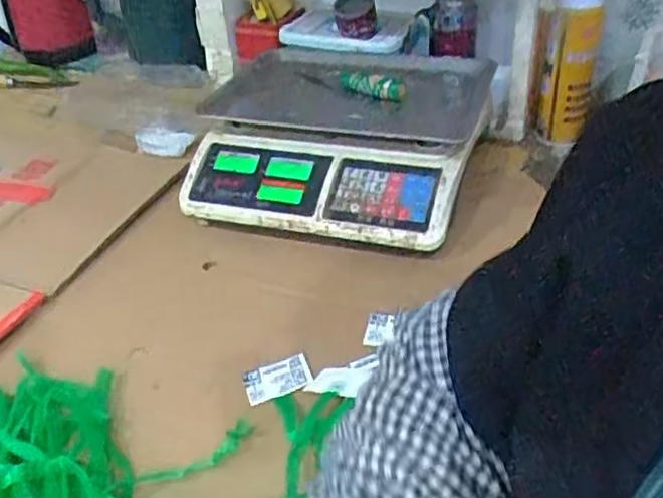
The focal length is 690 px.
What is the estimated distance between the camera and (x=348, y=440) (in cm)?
36.6

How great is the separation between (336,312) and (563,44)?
0.491m

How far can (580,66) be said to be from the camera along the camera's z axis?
0.951 meters

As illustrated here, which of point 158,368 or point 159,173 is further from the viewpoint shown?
point 159,173

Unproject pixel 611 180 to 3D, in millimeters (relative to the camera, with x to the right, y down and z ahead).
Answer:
(141, -35, 347)

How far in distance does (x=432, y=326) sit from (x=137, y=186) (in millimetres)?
702

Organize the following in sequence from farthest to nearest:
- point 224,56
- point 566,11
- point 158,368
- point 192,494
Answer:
point 224,56 > point 566,11 > point 158,368 > point 192,494

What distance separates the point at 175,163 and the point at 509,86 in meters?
0.492

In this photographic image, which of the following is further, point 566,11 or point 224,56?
point 224,56

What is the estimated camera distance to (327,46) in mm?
1027

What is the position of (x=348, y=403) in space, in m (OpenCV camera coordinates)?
(0.014, 0.128, 0.573)

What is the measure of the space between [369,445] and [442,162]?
1.622 feet

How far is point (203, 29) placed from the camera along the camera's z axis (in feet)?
3.573

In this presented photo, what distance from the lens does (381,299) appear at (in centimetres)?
78.3

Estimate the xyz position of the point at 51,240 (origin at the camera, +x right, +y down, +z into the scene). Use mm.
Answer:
(-410, -13, 1008)

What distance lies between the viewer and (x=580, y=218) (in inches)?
13.97

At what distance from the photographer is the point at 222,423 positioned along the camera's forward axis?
25.50 inches

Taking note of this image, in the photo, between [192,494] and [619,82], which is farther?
[619,82]

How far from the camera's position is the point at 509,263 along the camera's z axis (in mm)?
365

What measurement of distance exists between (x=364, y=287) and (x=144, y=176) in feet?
1.305

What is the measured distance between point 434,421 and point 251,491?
0.252 m

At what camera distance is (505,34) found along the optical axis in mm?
962

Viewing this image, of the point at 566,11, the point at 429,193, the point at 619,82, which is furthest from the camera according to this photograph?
the point at 619,82
